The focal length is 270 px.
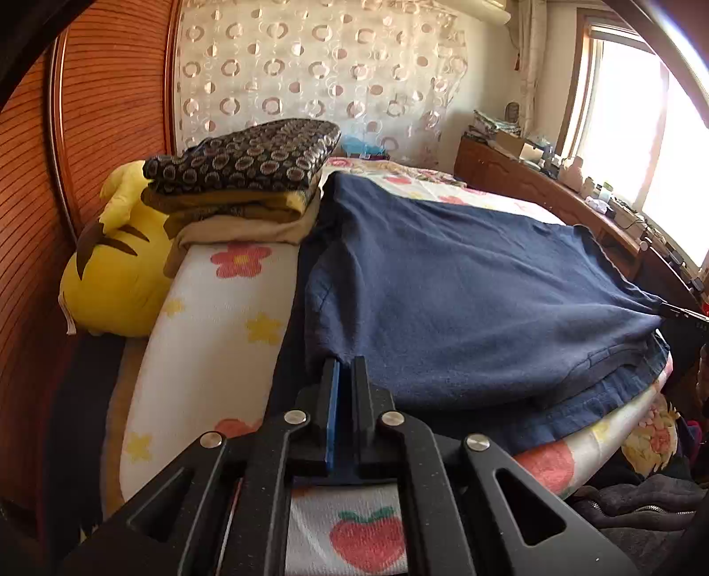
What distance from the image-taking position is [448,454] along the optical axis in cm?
6.5

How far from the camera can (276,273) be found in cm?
21.3

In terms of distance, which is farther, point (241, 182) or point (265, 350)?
point (241, 182)

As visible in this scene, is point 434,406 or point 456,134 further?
point 456,134

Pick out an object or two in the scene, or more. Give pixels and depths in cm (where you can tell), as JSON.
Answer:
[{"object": "yellow plush toy", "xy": [111, 283]}, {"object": "navy garment", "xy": [465, 287], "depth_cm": 21.1}, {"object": "floral bedspread", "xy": [221, 319], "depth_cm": 17.2}, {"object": "wooden wardrobe", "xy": [88, 133]}]

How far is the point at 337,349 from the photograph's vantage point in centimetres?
12.9

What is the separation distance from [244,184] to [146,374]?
0.168 m

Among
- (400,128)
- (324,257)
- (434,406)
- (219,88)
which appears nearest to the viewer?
(434,406)

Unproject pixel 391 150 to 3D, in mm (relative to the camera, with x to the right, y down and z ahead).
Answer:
(351, -1166, 1934)

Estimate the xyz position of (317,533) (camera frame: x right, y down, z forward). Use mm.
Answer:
(-13, 104, 88)

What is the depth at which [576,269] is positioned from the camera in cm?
28.2

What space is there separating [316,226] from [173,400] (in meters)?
0.191

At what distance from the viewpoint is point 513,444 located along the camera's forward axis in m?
0.118

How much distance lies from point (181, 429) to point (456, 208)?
386 mm

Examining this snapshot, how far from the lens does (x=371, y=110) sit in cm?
171.3

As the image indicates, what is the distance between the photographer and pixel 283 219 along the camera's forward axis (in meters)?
0.239

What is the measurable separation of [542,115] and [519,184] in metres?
0.801

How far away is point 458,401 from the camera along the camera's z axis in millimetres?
128
